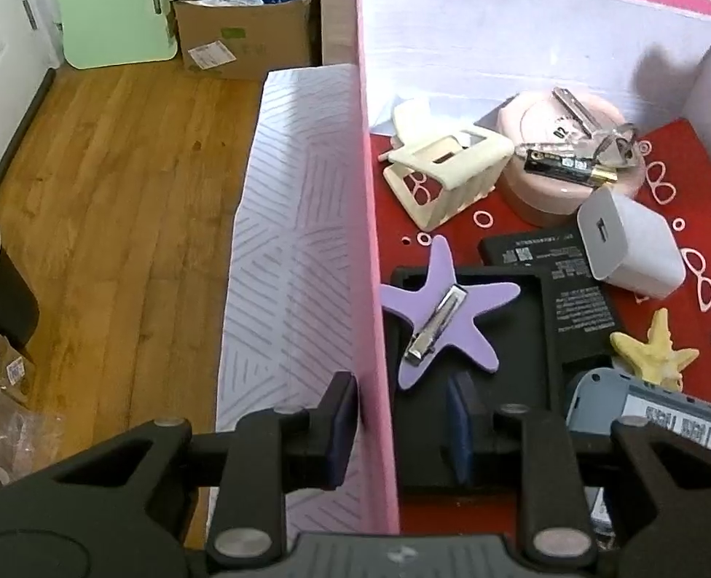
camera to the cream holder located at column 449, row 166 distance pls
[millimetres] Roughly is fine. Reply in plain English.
215 millimetres from the camera.
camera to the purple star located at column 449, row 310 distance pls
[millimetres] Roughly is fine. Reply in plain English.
176 millimetres from the camera.
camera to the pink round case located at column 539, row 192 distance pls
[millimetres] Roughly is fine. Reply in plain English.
229 millimetres from the camera.
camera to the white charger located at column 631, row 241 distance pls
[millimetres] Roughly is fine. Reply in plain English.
195 millimetres from the camera.
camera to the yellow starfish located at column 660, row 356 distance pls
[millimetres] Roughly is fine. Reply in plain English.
190 millimetres from the camera.
